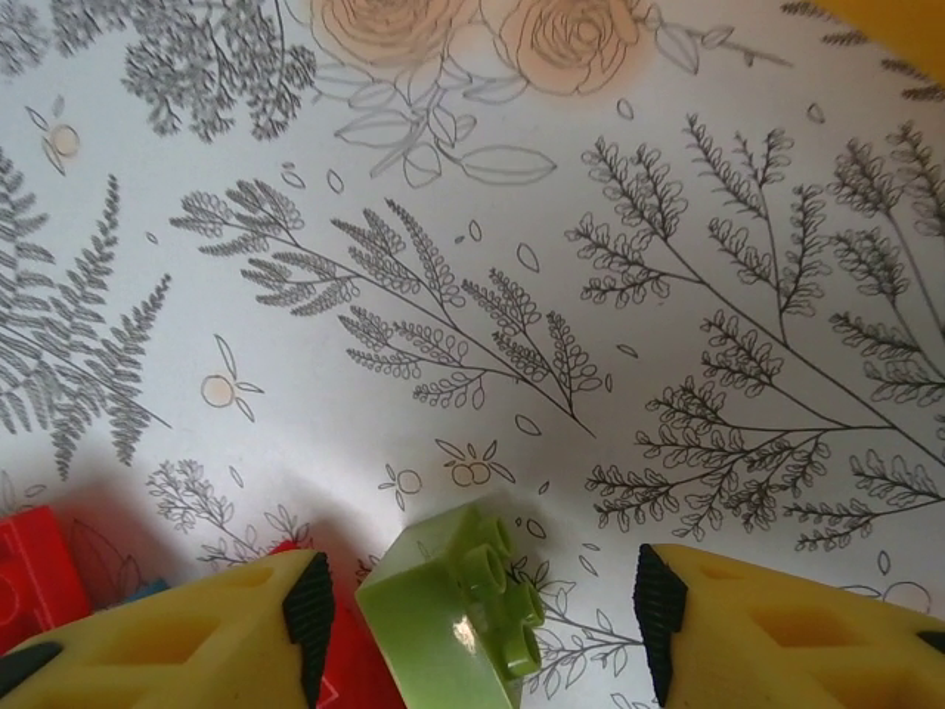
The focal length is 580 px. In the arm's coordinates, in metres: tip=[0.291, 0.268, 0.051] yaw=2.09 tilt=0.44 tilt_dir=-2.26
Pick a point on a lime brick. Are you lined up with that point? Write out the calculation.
Lime brick: pixel (445, 612)
Where the gripper would land: (503, 522)
Offset right in the picture ≈ -0.008 m
Offset up in the picture ≈ -0.010 m
Picture right, in the arm's axes = (cos(yaw), sin(yaw)) = (cos(2.09), sin(2.09)) = (-0.496, 0.868)
Picture up, in the arm's axes = (-sin(yaw), cos(yaw)) = (-0.868, -0.496)
Move = offset right * picture right + offset up * picture up = -0.008 * (-0.496, 0.868) + (-0.010) * (-0.868, -0.496) = (0.013, -0.002) m
Goal = tip + move = (0.291, 0.268) + (0.013, -0.002) = (0.304, 0.266) m
Length of the move = sqrt(0.013^2 + (-0.002)^2) = 0.013 m
Lined up (within 0.02 m)? 0.013 < 0.02, so yes
